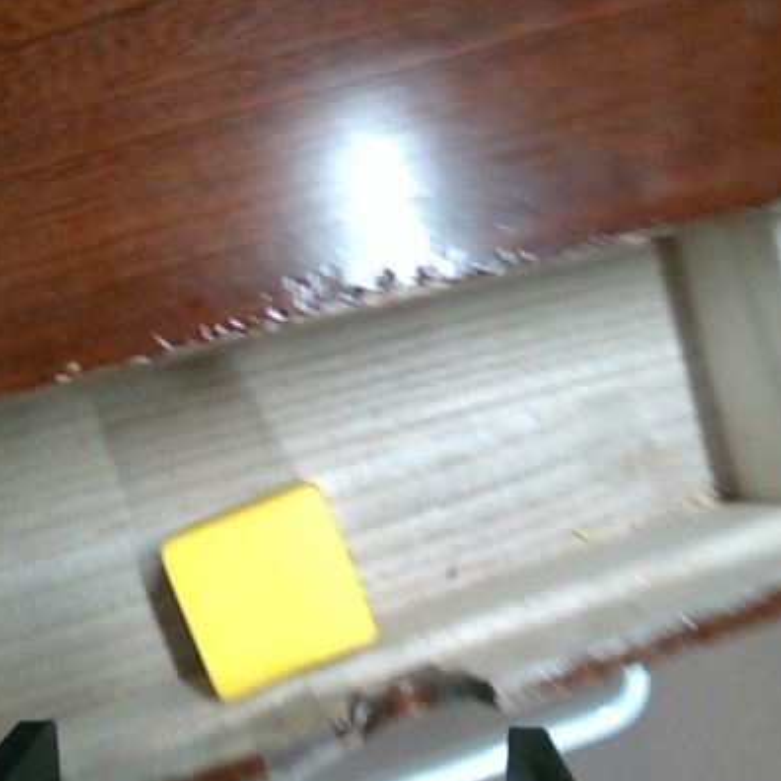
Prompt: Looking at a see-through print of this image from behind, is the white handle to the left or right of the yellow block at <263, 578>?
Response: Left

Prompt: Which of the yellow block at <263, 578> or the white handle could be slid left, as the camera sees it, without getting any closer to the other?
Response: The yellow block

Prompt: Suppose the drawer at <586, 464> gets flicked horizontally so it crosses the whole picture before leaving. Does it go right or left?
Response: Left

